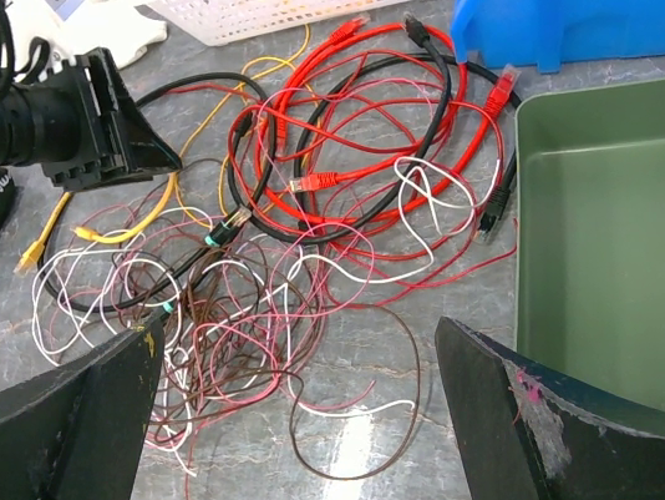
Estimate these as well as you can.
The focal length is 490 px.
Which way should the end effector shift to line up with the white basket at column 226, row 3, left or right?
Confirmed: left.
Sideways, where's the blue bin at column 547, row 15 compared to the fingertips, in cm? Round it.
Close to 17 cm right.
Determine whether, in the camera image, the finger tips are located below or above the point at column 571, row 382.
In the camera image, the finger tips are above the point at column 571, row 382.
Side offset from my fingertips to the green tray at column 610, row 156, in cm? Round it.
About 21 cm right, I think.
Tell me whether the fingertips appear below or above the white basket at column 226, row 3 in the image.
The fingertips appear below the white basket at column 226, row 3 in the image.
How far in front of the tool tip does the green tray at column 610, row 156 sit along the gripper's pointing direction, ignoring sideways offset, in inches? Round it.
That'd be 7 in.
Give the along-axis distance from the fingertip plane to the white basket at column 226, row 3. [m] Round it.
0.41 m along the approach axis.
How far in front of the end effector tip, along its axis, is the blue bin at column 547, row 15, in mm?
253 mm more.
